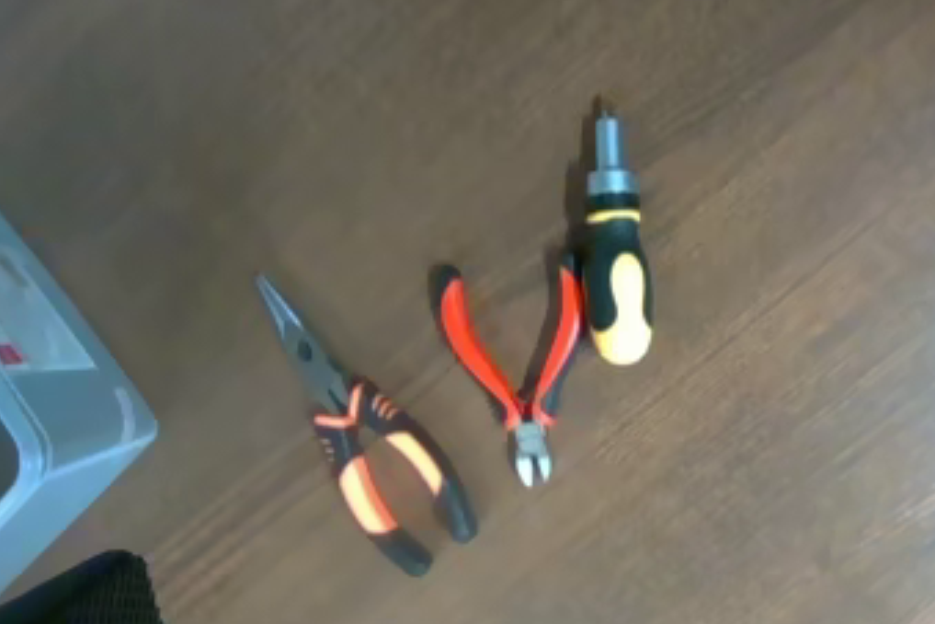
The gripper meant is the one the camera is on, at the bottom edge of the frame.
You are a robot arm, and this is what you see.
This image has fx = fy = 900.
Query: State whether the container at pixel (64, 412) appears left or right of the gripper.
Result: Left.
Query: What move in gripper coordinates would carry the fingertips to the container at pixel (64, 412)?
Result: Left 0.233 m, down 0.149 m, forward 0.259 m.
